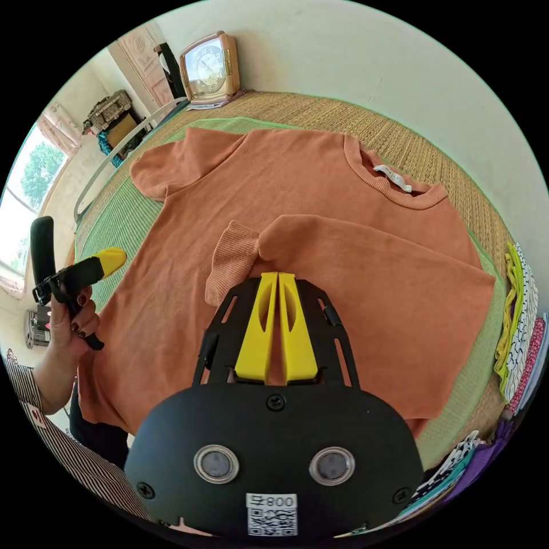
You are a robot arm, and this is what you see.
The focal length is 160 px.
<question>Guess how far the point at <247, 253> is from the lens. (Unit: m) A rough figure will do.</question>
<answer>0.19 meters</answer>
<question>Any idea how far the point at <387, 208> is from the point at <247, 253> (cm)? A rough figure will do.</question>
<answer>22 centimeters</answer>
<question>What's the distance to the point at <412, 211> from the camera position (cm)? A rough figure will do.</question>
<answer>19 centimeters</answer>
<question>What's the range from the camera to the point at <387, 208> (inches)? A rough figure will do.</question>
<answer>8 inches</answer>
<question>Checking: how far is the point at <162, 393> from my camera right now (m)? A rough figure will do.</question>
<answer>0.17 meters</answer>
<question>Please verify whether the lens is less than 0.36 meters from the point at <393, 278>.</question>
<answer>yes</answer>
